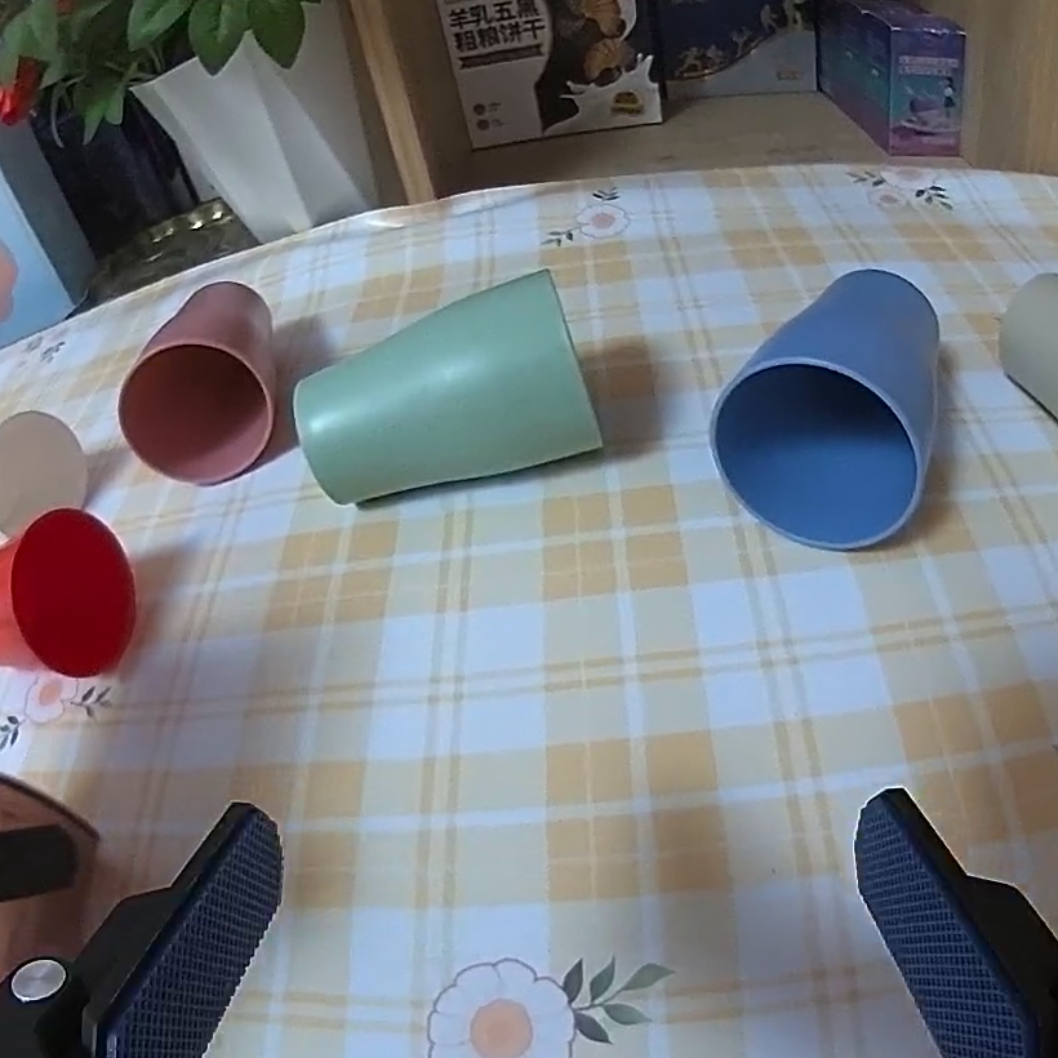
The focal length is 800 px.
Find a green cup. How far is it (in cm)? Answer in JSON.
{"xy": [478, 390], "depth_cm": 26.2}
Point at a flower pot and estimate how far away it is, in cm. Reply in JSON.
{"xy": [276, 139], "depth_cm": 41.9}
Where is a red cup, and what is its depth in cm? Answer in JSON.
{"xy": [47, 600], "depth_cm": 25.0}
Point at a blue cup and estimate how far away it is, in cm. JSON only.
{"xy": [821, 436], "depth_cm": 27.7}
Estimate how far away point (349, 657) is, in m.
0.263
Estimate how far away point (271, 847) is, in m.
0.109
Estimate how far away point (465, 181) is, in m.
0.558
